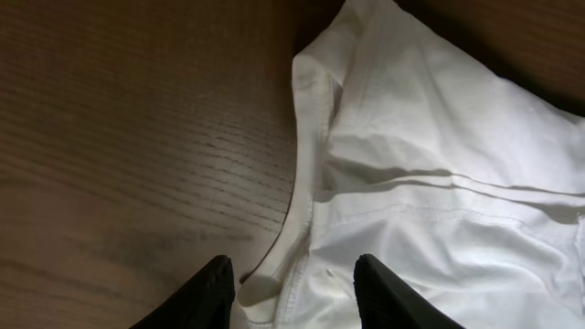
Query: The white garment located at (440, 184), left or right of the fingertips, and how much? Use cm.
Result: Estimate: 8.3 cm right.
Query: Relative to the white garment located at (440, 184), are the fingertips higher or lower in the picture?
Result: In the picture, the fingertips appear lower than the white garment located at (440, 184).
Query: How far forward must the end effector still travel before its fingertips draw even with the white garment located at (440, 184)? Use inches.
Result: 3.0 in or so.
